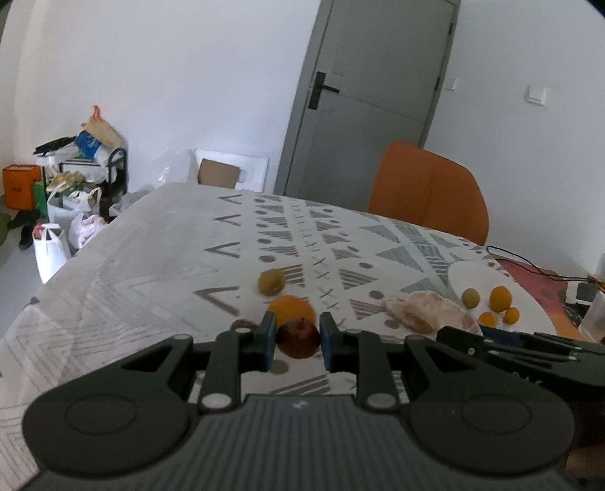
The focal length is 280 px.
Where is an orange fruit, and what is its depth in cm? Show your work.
Location: (288, 307)
Opposite edges: (267, 311), (313, 309)
Size in pixels = sqrt((313 - 267)^2 + (311 - 309)^2) = 46 px
Physical size ≈ 3.8 cm
Depth = focal length * physical size / size in pixels = 280 * 3.8 / 46 = 23.1 cm
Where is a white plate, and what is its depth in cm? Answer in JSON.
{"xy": [465, 275], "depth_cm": 36.6}
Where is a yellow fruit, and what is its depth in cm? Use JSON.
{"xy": [501, 299], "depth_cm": 32.6}
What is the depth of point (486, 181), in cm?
111.7
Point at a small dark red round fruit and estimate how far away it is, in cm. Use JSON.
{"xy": [297, 338], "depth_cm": 12.4}
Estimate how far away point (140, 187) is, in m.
1.62
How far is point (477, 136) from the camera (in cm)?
116.9
